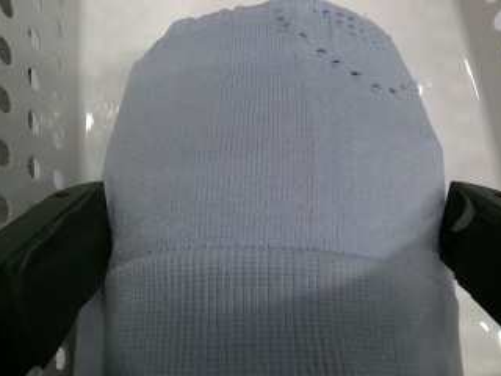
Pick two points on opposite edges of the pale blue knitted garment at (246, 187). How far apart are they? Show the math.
Physical size: about 8.8 cm
Edge pixels: (107, 187), (443, 187)
Size in the image = 443 - 107 = 336 px
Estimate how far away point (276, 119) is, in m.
0.07
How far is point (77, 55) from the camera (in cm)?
14.8
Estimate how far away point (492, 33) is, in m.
0.16
